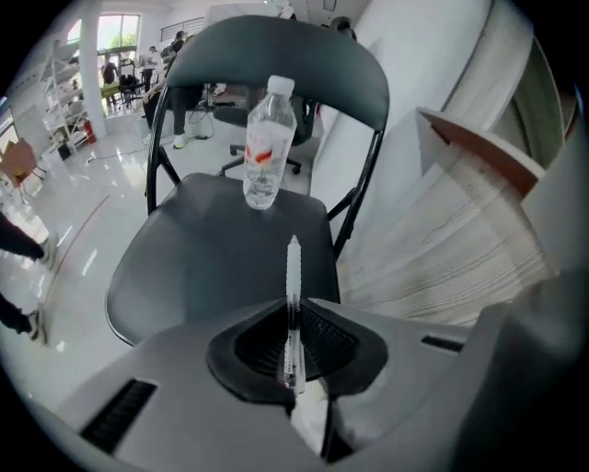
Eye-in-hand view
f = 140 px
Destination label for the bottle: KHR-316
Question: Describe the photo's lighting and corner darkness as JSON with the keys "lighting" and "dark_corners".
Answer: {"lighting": "bright", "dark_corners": true}

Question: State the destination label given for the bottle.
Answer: KHR-316

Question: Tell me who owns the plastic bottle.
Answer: Can't tell from the photo.

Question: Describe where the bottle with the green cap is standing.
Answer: The bottle's cap is white, not green, and it is standing on the seat of a black chair.

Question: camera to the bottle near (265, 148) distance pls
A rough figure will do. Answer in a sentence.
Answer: The z-distance from the camera to the bottle near (265, 148) is 18 cm.

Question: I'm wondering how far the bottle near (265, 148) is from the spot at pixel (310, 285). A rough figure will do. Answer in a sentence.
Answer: The real-world distance between the spot at pixel (310, 285) and the bottle near (265, 148) is approximately 23 cm.

